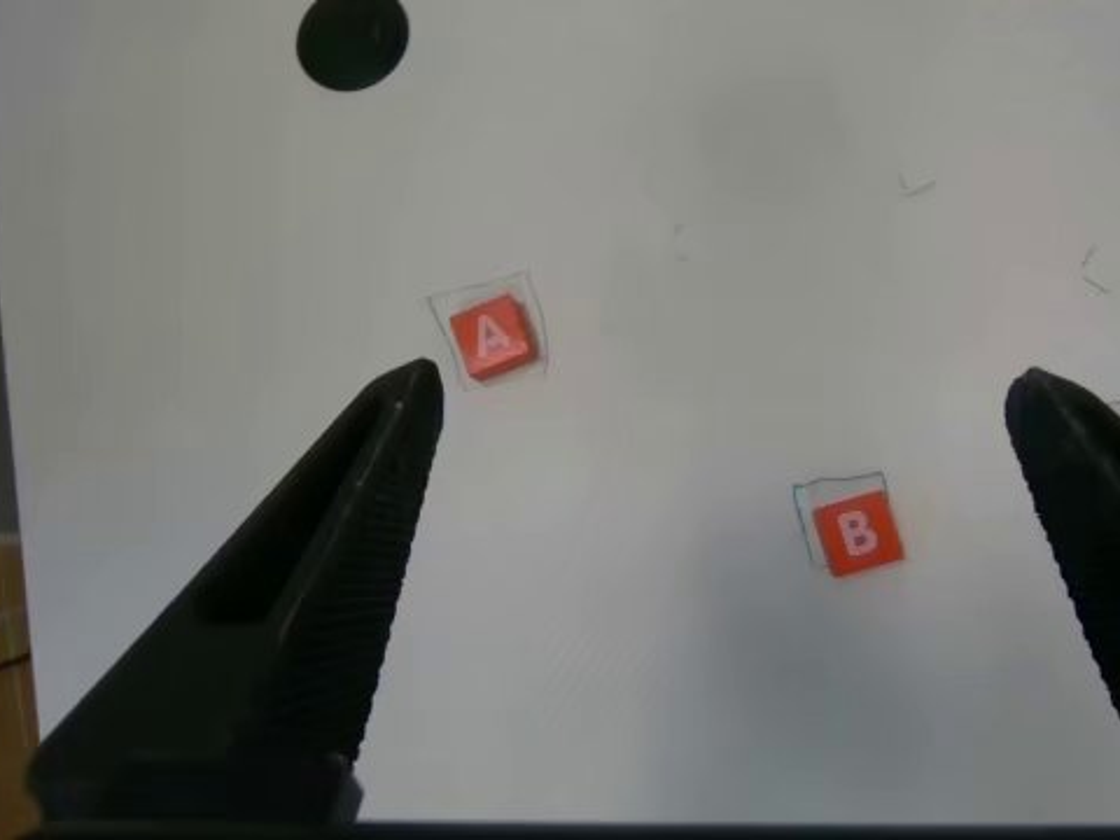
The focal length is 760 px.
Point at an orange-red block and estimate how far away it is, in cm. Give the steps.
Position in the image: (491, 327)
Opposite edges: (461, 350), (528, 323)
Apparent size = √((528 - 461)² + (350 - 323)²) = 72 px
True size ≈ 3.2 cm
Distance from the camera = focal length · true size / apparent size = 760 · 3.2 / 72 = 33.8 cm
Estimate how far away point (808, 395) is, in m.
0.33
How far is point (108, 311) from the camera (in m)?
0.37
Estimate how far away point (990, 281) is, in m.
0.34
